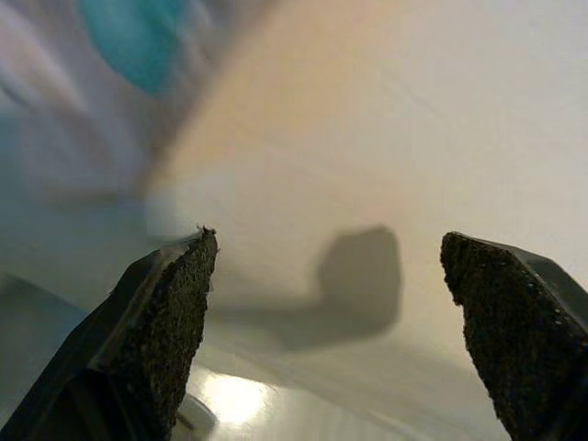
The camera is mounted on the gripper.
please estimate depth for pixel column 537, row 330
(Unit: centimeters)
That's 6.8 centimeters.

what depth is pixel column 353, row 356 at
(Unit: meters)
Depth: 0.153 meters.

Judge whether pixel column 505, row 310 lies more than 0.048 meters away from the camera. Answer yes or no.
Yes.

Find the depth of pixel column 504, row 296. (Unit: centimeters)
It's roughly 7.8 centimeters from the lens.

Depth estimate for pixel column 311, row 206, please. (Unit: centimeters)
The depth is 12.3 centimeters.

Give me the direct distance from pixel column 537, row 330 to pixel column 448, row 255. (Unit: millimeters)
About 41 millimeters.

